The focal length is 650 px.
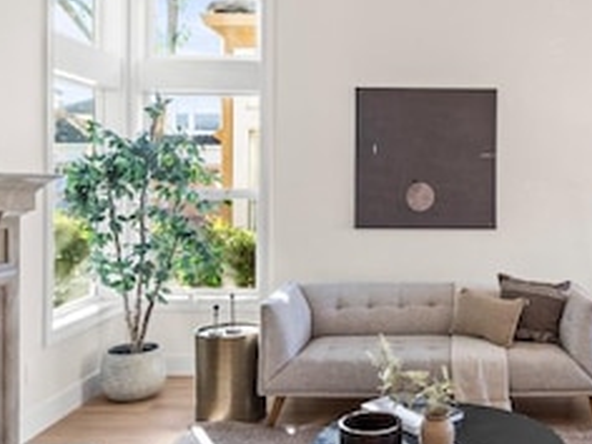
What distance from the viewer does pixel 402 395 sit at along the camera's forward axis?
346 centimetres

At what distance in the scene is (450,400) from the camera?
310 centimetres

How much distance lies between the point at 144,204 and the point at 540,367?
2555 mm

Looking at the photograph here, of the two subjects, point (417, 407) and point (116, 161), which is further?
point (116, 161)

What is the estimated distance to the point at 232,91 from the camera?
4715mm

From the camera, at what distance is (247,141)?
4.77 metres

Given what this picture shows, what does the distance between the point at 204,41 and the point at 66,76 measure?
3.25 feet

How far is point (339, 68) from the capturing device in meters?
4.48

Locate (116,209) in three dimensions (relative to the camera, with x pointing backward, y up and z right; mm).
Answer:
(-4349, 92, -1047)

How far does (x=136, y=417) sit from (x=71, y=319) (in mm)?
711

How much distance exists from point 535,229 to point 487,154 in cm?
63

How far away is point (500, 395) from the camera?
3433mm

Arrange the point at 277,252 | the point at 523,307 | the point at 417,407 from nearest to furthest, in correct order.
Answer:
1. the point at 417,407
2. the point at 523,307
3. the point at 277,252

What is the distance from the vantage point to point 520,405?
12.7 ft

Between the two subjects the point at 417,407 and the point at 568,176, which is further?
the point at 568,176

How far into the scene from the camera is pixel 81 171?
13.4ft

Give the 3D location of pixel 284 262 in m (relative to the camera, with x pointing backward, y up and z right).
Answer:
(-4.62, -0.27, -0.03)

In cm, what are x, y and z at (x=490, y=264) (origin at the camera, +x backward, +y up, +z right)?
(-436, -29, 137)

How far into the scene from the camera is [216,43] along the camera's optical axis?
479 centimetres

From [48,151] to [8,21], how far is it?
2.35ft

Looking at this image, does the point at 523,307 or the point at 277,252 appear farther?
the point at 277,252

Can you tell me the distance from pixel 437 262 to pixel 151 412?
1997 mm

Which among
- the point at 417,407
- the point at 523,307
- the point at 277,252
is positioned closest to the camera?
the point at 417,407
